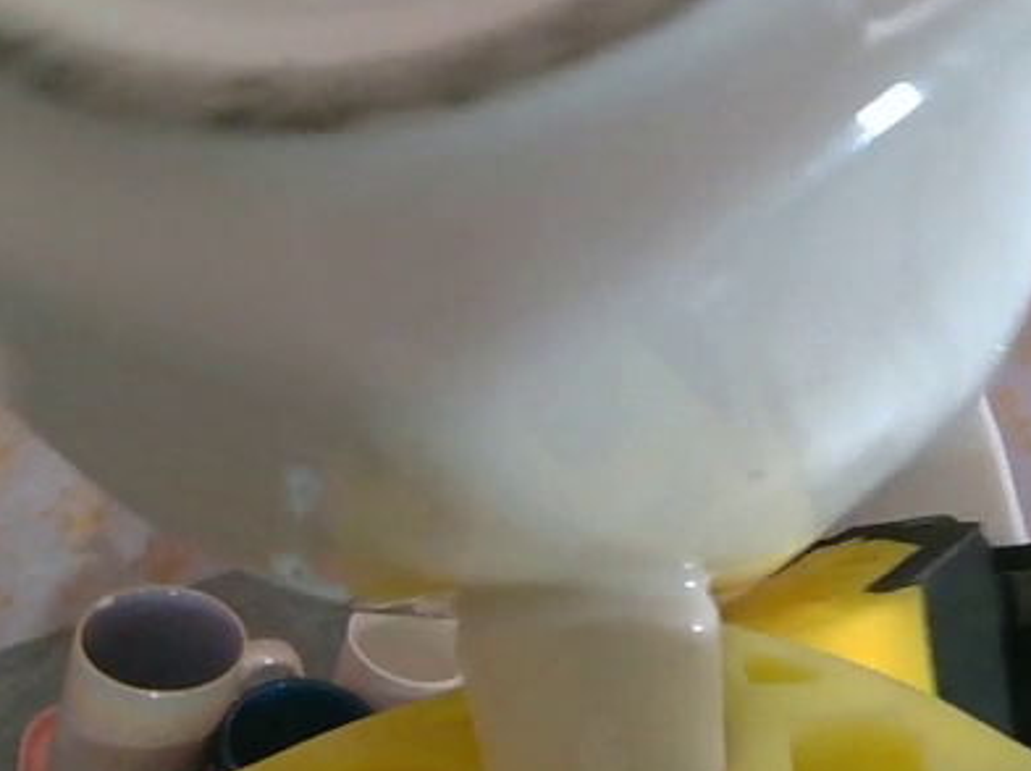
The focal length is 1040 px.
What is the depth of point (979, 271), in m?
0.07
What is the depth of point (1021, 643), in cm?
16.6
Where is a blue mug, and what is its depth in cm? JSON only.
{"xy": [282, 714], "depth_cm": 58.3}
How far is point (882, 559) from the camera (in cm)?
14.1
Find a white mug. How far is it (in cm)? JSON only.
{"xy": [163, 656], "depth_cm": 56.8}
